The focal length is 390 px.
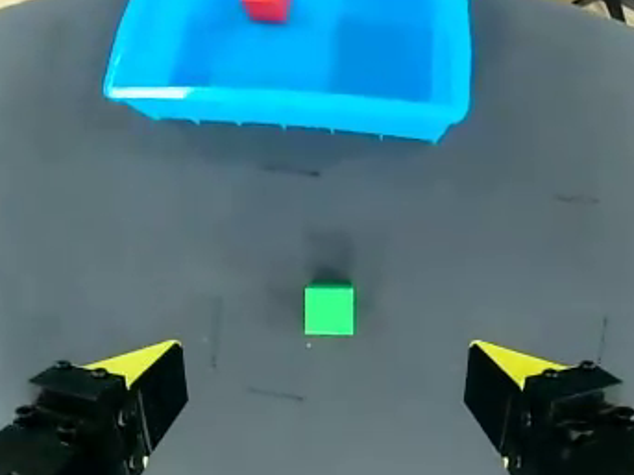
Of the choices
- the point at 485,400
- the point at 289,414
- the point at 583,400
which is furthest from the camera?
the point at 289,414

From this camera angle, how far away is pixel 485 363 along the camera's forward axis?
9.7 centimetres

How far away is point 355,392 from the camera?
26.0cm

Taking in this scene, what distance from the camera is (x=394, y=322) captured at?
0.849 feet

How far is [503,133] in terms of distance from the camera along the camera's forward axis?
25.4 centimetres

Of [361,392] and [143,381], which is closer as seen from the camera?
[143,381]

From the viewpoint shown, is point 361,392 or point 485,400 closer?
point 485,400

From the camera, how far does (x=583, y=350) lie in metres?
0.243

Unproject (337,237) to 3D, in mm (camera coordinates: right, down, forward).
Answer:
(14, 0, 264)

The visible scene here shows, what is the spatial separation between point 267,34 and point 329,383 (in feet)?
0.867

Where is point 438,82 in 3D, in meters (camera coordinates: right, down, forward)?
(0.079, -0.101, 0.233)

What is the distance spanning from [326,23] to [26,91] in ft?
1.011

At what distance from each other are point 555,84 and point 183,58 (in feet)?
0.983

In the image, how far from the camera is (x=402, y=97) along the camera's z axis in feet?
0.853

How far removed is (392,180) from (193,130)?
0.152 m

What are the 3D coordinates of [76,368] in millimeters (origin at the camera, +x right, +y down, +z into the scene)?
(-54, 30, 72)

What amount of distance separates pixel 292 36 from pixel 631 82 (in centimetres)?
29.8

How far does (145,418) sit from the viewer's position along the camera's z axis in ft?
0.252

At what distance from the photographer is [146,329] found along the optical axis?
0.276 m

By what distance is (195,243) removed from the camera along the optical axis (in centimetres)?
27.4

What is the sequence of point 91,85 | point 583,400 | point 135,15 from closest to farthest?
point 583,400 → point 135,15 → point 91,85

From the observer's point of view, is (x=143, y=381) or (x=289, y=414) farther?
(x=289, y=414)

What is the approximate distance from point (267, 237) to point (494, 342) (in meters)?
0.177
